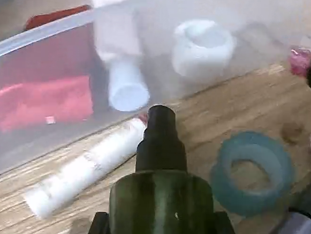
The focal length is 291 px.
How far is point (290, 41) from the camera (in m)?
0.187
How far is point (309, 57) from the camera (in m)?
0.131
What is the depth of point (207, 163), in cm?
15.2
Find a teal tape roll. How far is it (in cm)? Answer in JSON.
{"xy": [253, 168], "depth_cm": 15.1}
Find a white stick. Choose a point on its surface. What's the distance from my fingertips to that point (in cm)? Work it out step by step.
Where the fingertips would meet: pixel (161, 223), depth ~ 13.1 cm
White stick: pixel (87, 168), depth ~ 13.1 cm
Ahead = object depth - fingertip depth = 13.1 - 13.1 = 0.0 cm
Right of the fingertips ~ -3.4 cm
Down from the fingertips ~ -2.5 cm
Distance = sqrt(ahead**2 + right**2 + down**2) = sqrt(0.0**2 + (-3.4)**2 + (-2.5)**2) = 4.2 cm
